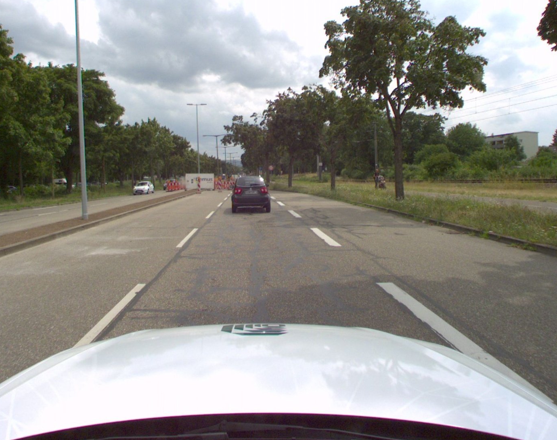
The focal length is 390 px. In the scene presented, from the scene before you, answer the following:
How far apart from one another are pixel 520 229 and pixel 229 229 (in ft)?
23.9

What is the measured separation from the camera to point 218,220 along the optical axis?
1377 cm

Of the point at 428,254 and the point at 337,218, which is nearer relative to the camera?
the point at 428,254

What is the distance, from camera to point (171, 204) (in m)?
22.5

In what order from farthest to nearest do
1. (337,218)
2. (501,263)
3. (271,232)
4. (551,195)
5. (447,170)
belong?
1. (447,170)
2. (551,195)
3. (337,218)
4. (271,232)
5. (501,263)

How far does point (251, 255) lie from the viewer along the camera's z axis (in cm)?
781

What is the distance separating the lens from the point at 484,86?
16.0 meters

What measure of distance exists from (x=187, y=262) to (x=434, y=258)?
4.46 m

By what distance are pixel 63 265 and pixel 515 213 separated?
417 inches

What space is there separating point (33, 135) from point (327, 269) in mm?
35801

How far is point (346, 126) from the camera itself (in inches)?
1214

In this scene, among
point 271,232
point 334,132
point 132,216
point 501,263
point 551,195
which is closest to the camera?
point 501,263

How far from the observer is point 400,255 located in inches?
303

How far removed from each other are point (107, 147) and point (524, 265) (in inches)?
1511

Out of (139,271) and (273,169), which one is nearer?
(139,271)

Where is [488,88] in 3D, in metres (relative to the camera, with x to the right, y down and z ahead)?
(9.23, -5.79, 17.59)

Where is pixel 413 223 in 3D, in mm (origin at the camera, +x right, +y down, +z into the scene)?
(4081, 65, 12471)

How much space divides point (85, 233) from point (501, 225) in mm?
10726

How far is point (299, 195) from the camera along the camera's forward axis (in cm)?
3028

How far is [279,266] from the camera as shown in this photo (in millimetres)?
6760

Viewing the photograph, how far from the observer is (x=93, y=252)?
8070 millimetres

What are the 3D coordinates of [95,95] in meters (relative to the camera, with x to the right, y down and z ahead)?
(-21.35, -14.30, 42.68)

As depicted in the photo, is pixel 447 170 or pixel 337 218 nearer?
pixel 337 218
